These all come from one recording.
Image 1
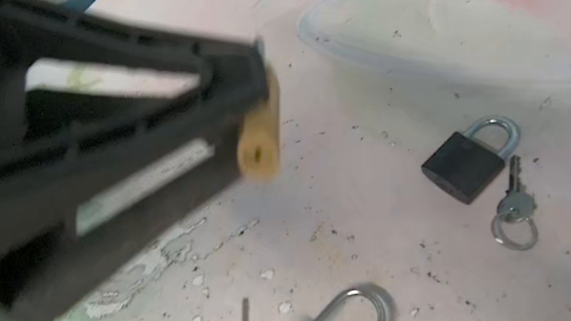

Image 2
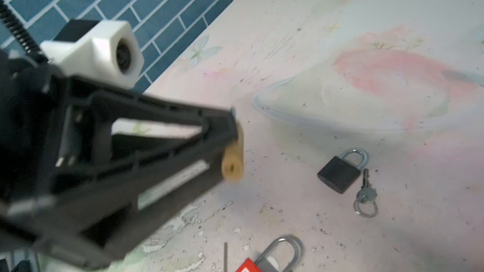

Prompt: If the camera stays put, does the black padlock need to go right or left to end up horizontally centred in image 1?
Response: left

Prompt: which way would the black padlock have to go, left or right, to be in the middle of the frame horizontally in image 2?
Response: left

